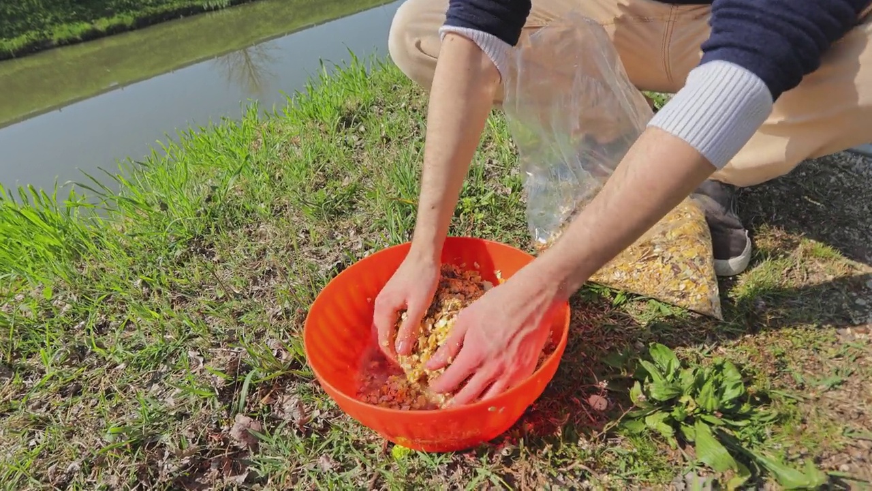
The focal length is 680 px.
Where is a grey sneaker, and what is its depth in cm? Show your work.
Pixel: (725, 228)
Edge pixels: (710, 181), (738, 273)
Span in the image = √((738 − 710)² + (273 − 181)²) = 96 px
Real span ≈ 13.0 cm
Depth = focal length × real span ÷ span in the image = 680 × 13.0 ÷ 96 = 92.1 cm
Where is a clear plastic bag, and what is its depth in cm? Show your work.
Pixel: (586, 151)
Edge pixels: (526, 33), (704, 314)
Span in the image = √((704 − 526)² + (314 − 33)²) = 333 px
Real span ≈ 47.4 cm
Depth = focal length × real span ÷ span in the image = 680 × 47.4 ÷ 333 = 96.8 cm
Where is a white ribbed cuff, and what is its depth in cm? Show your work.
Pixel: (717, 110)
Edge pixels: (648, 125), (768, 87)
Span in the image = √((768 − 648)² + (125 − 87)²) = 126 px
Real span ≈ 11.2 cm
Depth = focal length × real span ÷ span in the image = 680 × 11.2 ÷ 126 = 60.4 cm
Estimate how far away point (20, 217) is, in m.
1.09
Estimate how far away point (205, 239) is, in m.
1.06
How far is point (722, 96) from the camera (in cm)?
61.0
